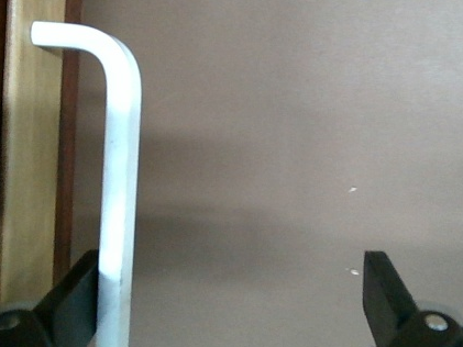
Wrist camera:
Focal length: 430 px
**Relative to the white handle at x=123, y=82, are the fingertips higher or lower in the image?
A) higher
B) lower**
B)

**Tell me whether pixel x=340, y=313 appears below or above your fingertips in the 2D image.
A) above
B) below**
B)

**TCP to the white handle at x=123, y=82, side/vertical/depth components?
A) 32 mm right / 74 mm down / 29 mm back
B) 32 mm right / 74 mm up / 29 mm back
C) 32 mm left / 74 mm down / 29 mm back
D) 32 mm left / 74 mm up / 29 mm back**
D)

